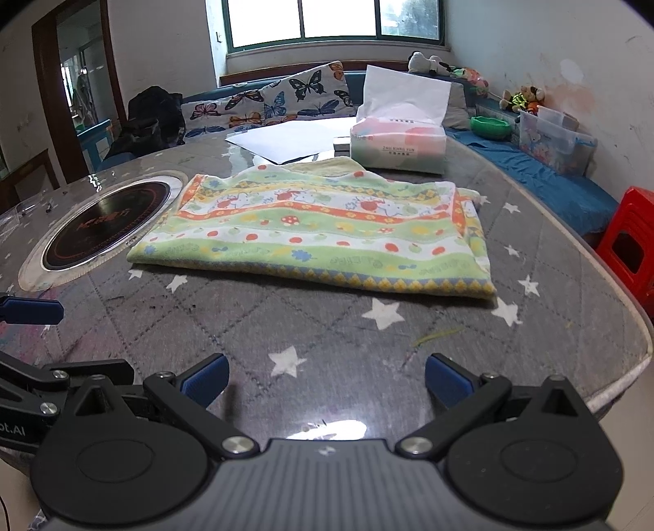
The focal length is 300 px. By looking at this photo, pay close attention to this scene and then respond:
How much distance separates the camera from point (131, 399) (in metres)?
0.077

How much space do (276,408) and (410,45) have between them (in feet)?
10.468

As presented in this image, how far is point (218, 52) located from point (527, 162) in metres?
2.334

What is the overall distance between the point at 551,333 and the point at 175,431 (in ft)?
0.728

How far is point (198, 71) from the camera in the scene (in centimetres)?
166.9

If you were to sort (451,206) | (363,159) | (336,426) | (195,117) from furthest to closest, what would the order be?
(195,117), (363,159), (451,206), (336,426)

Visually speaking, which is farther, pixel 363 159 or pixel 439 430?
pixel 363 159

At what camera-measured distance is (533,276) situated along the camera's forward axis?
0.211 meters

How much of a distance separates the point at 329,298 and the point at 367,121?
266 millimetres

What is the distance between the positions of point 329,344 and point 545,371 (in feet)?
0.462

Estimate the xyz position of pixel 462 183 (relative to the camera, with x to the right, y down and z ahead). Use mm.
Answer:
(171, -127, 342)

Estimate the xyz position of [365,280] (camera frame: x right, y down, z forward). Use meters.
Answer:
(0.025, -0.002, 0.202)

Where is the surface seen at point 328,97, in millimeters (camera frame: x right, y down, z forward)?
(2, -1228, 1728)

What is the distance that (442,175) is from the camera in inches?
14.10

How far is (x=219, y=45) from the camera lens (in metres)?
1.776

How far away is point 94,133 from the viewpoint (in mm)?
2414

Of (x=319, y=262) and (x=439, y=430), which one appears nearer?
(x=439, y=430)

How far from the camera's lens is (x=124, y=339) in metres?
0.190

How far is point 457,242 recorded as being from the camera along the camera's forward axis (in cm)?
20.5

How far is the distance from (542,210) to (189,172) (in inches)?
20.55

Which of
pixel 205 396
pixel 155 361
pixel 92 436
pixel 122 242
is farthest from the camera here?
pixel 122 242

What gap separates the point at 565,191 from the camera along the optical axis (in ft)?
3.316

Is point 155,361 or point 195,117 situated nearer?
point 155,361
